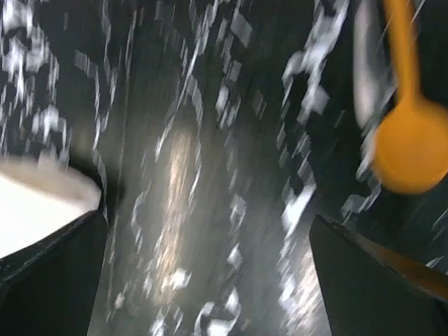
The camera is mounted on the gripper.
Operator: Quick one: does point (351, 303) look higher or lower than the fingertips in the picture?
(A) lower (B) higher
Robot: A
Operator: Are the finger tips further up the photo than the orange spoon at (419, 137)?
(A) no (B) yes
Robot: A
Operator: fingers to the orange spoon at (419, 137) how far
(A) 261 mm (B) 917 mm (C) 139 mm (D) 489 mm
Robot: C
